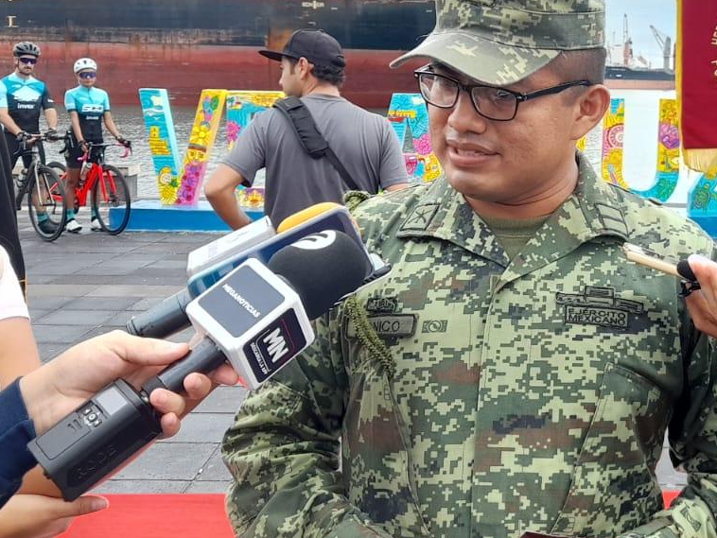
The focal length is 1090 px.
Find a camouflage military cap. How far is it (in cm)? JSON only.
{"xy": [512, 17], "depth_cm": 91.0}
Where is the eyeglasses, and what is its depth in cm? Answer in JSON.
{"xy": [480, 95], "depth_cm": 89.6}
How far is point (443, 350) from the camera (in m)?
0.89
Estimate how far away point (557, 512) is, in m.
0.85
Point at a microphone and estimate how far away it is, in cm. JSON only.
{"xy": [229, 335], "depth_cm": 68.0}
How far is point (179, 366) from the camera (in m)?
0.70
